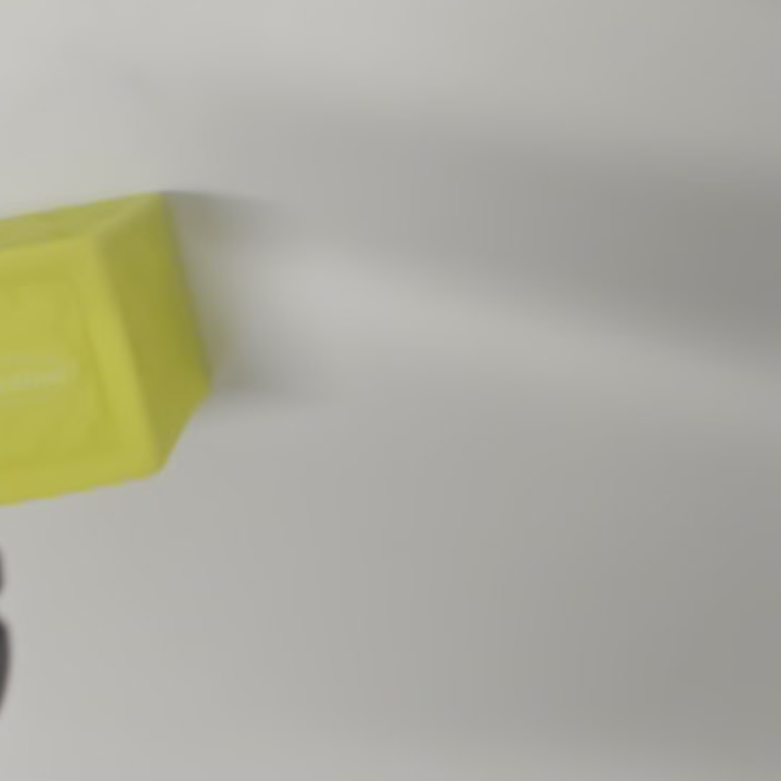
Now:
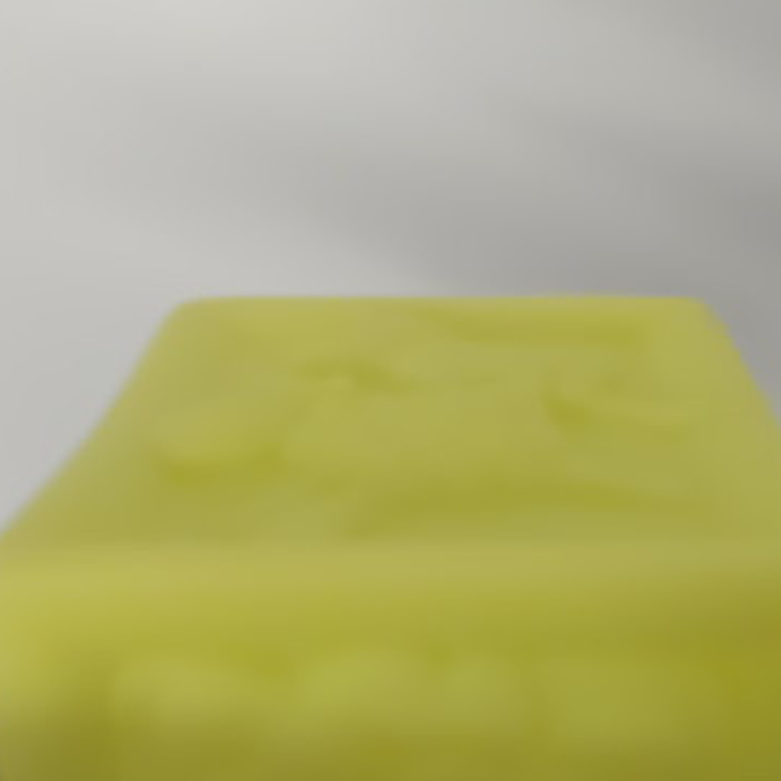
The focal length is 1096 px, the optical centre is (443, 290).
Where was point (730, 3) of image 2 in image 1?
[310, 57]
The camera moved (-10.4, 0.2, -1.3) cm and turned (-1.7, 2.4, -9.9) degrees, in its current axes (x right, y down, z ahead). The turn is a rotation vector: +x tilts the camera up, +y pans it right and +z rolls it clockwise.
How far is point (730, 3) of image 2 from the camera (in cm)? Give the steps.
In image 1: (310, 57)
Lens distortion: small
Corrected for the turn = (310, 57) rotated by (1.7, -2.4, 9.9) degrees = (308, -2)
Disparity in x = 308 - 730 = -422 px
Pixels from centre = 308 - 443 = -135 px
Depth = (focal length * move right - pixels from centre * move ahead) / disparity = (1096 * (-10.4) - (-135) * (-1.3)) / (-422) = (-11398.4 - 175.5) / (-422) = -11573.9 / (-422) = 27.4 cm
